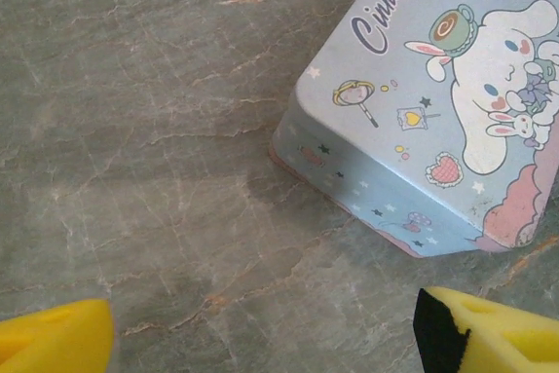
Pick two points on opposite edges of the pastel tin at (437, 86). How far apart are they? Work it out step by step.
Real span ≈ 12.8 cm
Edges: (342, 20), (556, 169)
Span in the image = √((556 - 342)² + (169 - 20)²) = 261 px
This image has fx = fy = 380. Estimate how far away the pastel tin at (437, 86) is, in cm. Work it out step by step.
Depth = focal length · real span / span in the image = 380 · 12.8 / 261 = 18.6 cm
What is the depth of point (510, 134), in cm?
18.7
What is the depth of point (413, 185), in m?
0.170
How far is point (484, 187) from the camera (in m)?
0.175
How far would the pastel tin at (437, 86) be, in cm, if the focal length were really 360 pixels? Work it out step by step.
Depth = focal length · real span / span in the image = 360 · 12.8 / 261 = 17.7 cm
